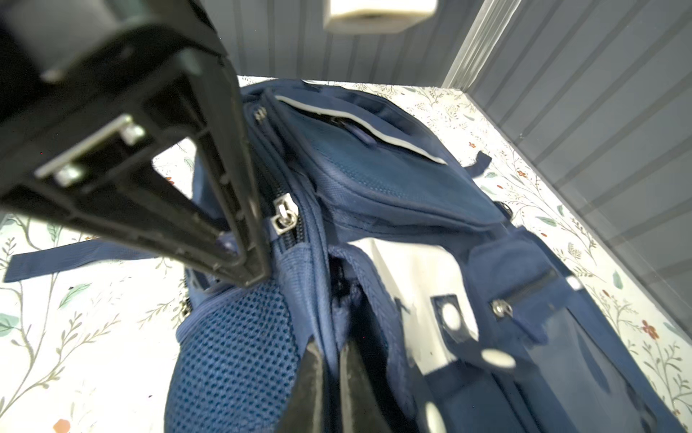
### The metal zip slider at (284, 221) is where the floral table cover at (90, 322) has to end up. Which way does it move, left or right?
Right

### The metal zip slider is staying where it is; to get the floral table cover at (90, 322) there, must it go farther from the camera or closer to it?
Closer

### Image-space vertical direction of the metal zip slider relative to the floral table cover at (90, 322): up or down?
Up

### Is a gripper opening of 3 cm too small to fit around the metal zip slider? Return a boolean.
False

